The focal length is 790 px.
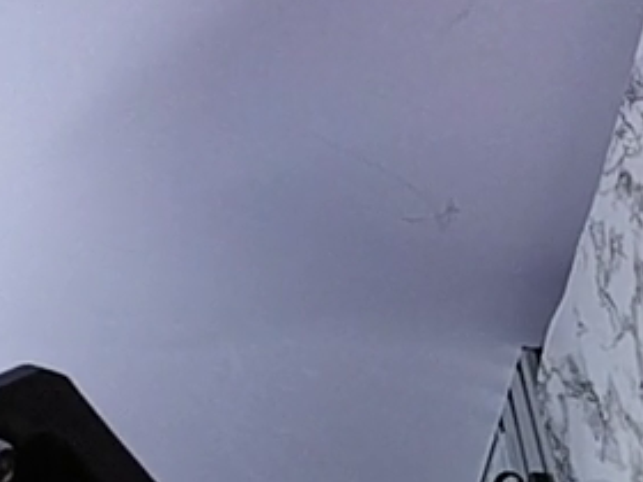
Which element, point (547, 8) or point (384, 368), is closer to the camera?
point (547, 8)

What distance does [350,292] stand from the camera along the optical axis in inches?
22.49

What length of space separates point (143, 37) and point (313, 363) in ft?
0.90

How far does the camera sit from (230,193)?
536 mm

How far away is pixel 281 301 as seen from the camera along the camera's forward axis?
57.6 cm

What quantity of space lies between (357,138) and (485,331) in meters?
0.18

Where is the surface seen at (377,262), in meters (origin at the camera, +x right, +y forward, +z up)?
(0.040, 0.558, -0.015)

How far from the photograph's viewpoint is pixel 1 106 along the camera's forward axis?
507mm

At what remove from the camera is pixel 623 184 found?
1.395ft

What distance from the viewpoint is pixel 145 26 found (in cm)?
48.1

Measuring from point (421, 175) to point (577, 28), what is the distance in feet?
0.46

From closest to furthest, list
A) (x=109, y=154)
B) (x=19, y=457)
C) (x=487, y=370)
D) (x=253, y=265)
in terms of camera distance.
1. (x=19, y=457)
2. (x=109, y=154)
3. (x=253, y=265)
4. (x=487, y=370)

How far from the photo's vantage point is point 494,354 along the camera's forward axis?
1.943 ft

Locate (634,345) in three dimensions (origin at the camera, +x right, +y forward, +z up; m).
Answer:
(0.158, 0.375, -0.051)

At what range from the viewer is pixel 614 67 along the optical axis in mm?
476

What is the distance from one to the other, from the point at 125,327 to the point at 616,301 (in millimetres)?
361

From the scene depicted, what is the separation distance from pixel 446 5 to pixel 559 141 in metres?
0.12

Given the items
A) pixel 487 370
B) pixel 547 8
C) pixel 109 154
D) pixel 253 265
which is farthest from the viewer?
pixel 487 370

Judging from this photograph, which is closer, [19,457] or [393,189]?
[19,457]

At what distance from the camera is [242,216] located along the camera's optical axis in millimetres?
544

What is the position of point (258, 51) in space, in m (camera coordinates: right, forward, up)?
(-0.041, 0.488, 0.118)

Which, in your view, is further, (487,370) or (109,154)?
(487,370)

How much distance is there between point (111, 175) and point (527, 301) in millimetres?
311
